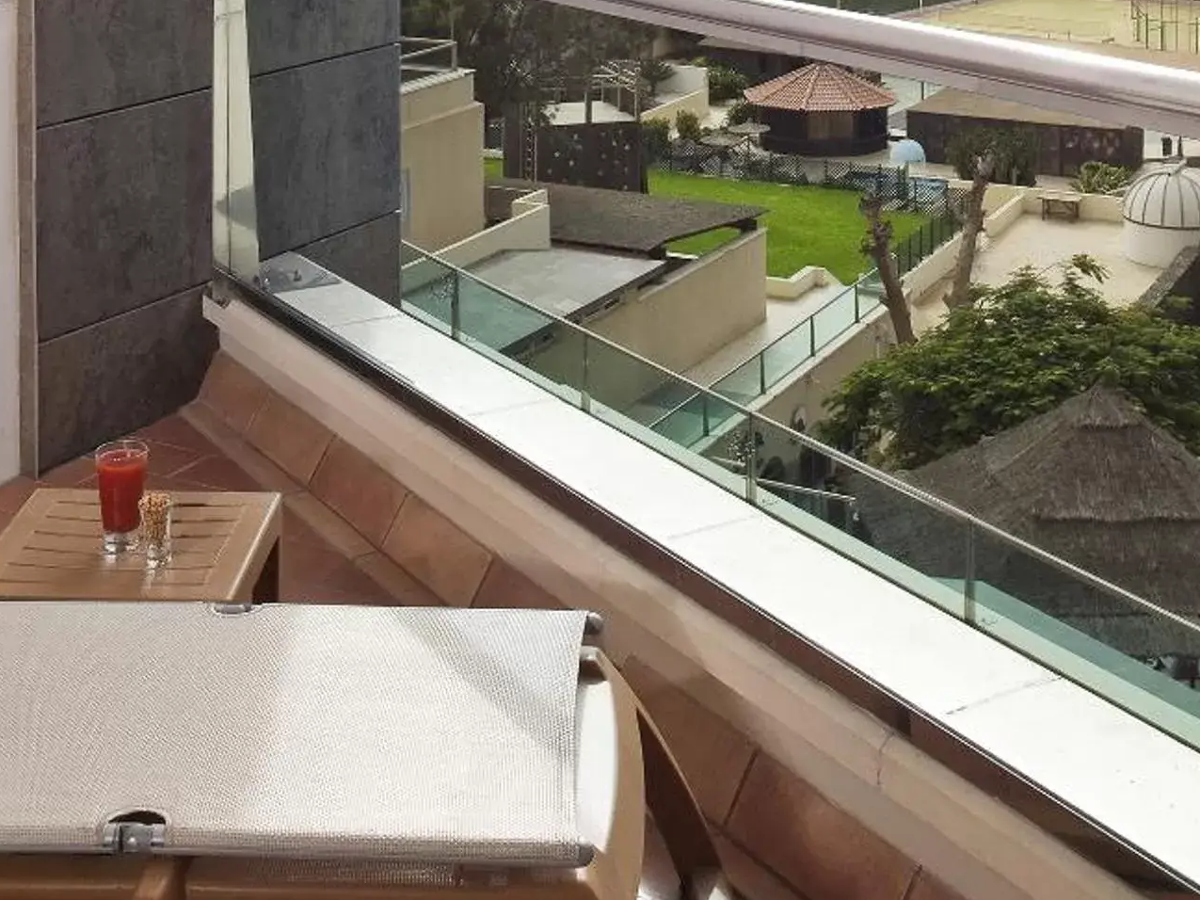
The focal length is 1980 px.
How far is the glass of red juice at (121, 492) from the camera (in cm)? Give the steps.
Edges: (121, 439), (121, 556)
Actual size ≈ 14.5 cm
Size in the image = 556 − 439 = 117 px
Distance = focal length × actual size ÷ size in the image = 1980 × 14.5 ÷ 117 = 245.4 cm
